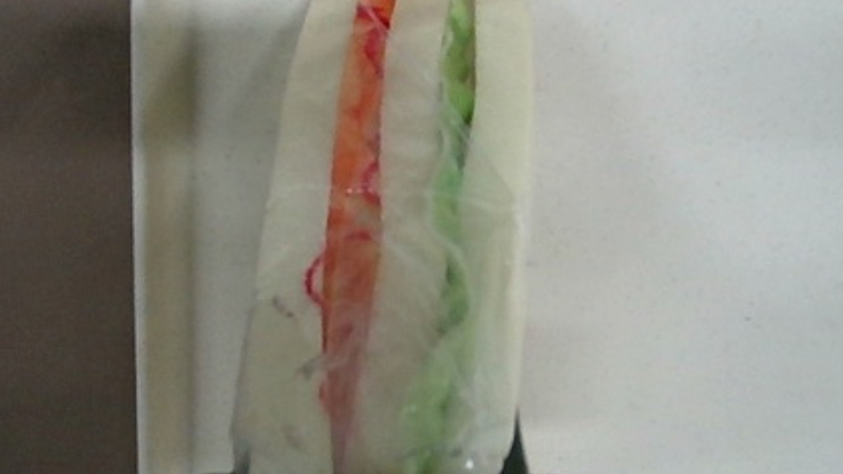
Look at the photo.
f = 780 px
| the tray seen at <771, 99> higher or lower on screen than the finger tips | higher |
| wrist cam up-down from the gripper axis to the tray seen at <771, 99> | up by 6.8 centimetres |
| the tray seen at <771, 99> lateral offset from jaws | right by 9.4 centimetres |
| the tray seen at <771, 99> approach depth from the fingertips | 4.8 centimetres |
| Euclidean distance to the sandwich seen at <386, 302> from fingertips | 5.9 centimetres |
